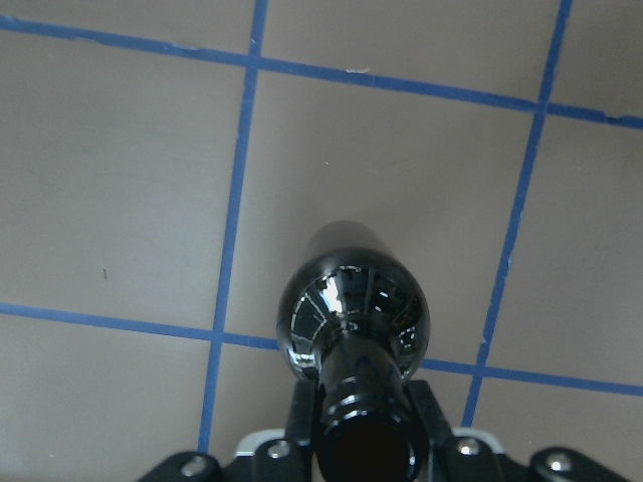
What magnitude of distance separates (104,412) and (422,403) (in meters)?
0.387

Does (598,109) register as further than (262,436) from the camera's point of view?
Yes

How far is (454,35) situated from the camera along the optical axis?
375mm

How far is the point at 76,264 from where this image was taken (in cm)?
40.3

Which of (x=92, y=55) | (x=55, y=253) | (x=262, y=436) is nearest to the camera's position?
(x=262, y=436)

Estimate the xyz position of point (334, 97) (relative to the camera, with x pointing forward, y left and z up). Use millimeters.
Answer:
(382, -7, 117)

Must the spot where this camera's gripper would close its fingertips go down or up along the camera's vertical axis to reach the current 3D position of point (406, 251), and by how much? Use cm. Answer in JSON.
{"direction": "up", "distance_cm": 4.8}

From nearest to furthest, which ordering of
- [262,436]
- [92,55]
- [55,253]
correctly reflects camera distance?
1. [262,436]
2. [92,55]
3. [55,253]

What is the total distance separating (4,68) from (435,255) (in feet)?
1.274

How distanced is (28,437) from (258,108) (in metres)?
0.372

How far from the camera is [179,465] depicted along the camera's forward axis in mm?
105

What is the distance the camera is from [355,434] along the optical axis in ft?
0.411

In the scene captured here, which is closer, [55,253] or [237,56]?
[237,56]

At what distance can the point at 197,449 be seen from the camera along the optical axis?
1.436 feet

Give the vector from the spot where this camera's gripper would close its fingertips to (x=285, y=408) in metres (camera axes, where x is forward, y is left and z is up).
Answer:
(0.271, 0.049, -0.098)

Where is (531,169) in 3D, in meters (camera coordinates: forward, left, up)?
(0.395, -0.175, 0.060)

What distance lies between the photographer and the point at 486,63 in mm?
379

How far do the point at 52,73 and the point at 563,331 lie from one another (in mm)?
491

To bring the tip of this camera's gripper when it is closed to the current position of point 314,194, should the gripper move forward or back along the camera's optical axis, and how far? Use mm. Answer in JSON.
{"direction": "forward", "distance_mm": 235}

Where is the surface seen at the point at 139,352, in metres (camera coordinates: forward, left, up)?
(0.419, 0.168, -0.102)

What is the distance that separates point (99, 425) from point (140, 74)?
0.317m

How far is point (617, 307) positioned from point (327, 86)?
0.325 meters

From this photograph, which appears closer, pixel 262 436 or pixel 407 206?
pixel 262 436

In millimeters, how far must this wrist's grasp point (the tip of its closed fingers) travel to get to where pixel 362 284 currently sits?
60

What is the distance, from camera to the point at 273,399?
0.429 m

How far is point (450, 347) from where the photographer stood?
1.390 ft

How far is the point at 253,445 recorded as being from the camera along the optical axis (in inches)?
4.83
